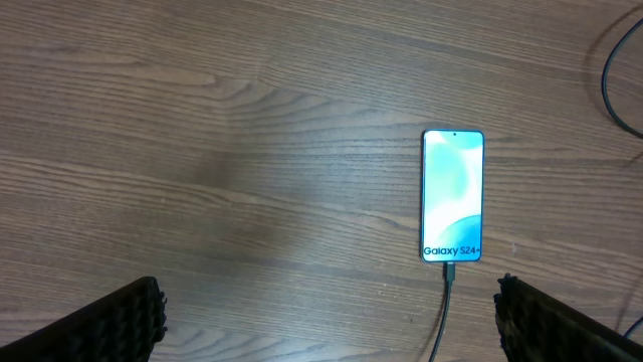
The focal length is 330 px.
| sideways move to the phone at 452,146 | Right: 154 mm. |
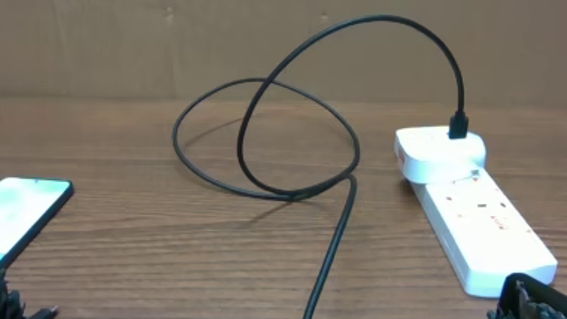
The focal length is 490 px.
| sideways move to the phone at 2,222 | Left: 219 mm. |
